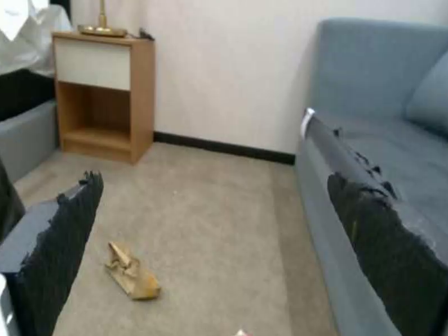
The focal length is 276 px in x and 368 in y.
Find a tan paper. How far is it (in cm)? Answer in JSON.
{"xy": [130, 274], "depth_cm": 71.6}
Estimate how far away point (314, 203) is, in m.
0.953
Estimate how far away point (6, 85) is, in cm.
108.8
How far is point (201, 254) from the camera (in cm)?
88.0
